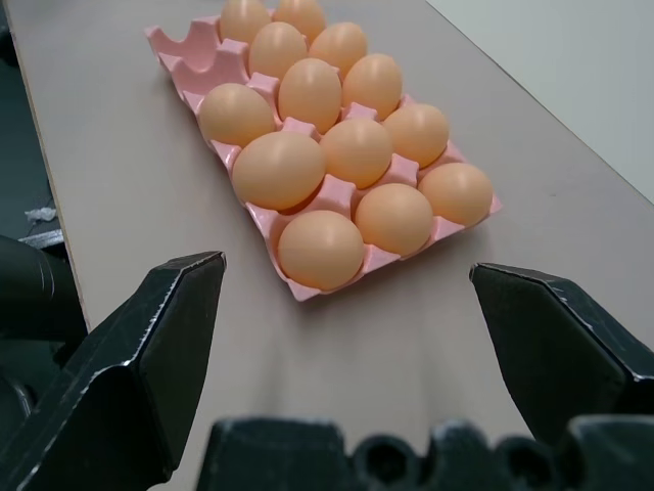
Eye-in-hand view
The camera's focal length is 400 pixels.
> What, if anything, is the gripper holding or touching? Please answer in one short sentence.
The gripper is not holding or touching anything.
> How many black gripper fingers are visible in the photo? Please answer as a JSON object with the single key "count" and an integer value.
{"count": 2}
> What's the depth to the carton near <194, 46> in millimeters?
291
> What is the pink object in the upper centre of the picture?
An egg carton
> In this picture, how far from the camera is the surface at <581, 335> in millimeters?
64
